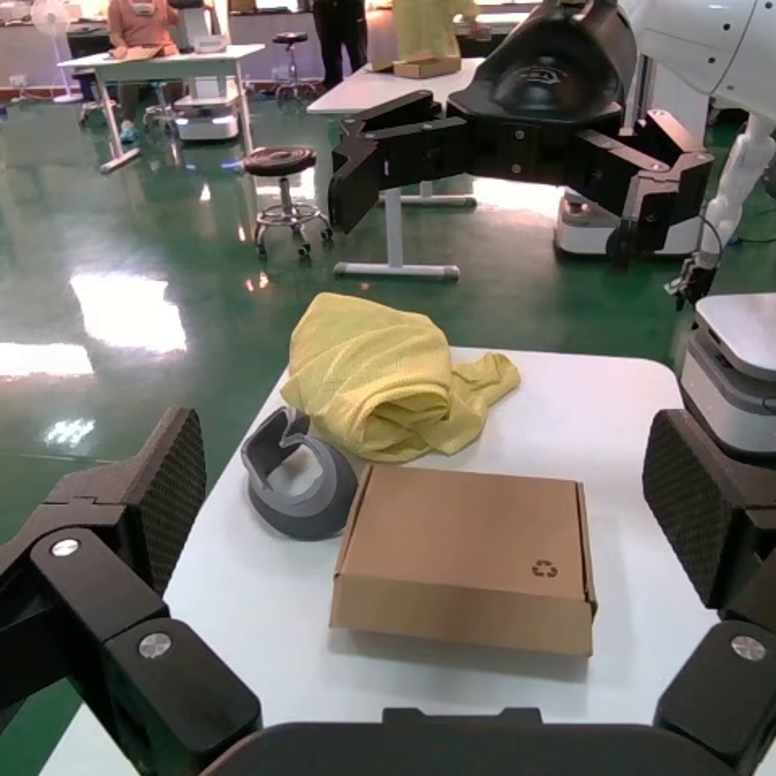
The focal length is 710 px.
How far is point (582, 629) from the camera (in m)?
0.617
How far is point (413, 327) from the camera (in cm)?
103.9
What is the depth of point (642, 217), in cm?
24.8
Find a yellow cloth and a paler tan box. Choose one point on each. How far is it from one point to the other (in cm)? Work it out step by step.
Yellow cloth: at (395, 379), depth ~ 93.1 cm
Paler tan box: at (466, 550), depth ~ 67.8 cm
Difference across the image ~ 18.3 cm
Depth difference = 93.1 - 67.8 = 25.3 cm
Distance = sqrt(difference across the image**2 + depth difference**2) = sqrt(18.3**2 + 25.3**2) = 31.2 cm
